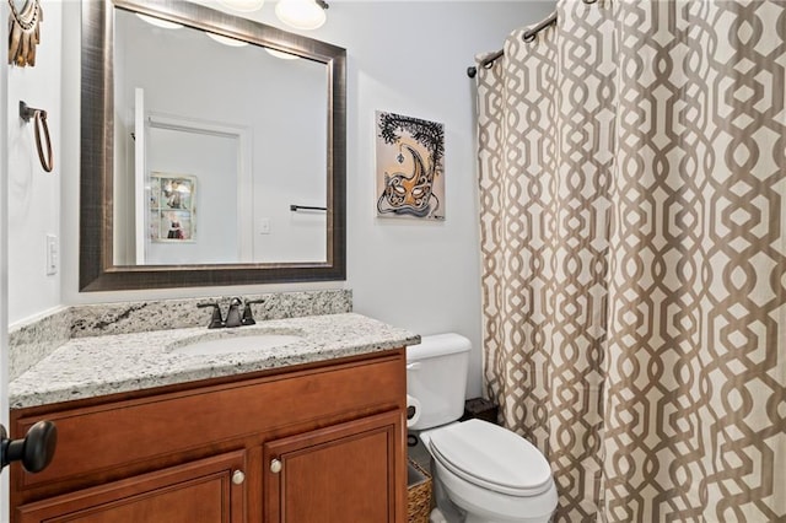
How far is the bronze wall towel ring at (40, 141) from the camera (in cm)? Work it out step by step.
Edges: (20, 100), (50, 172)
Actual size ~ 19.3 cm
Size in pixels = sqrt((50 - 20)**2 + (172 - 100)**2) = 78 px
Focal length ~ 380 px
Distance from the camera = focal length * actual size / size in pixels = 380 * 19.3 / 78 = 94.0 cm
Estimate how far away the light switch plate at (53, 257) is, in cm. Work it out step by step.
Edges: (52, 234), (53, 275)
Actual size ~ 11.4 cm
Size in pixels = sqrt((53 - 52)**2 + (275 - 234)**2) = 41 px
Distance from the camera = focal length * actual size / size in pixels = 380 * 11.4 / 41 = 105.7 cm
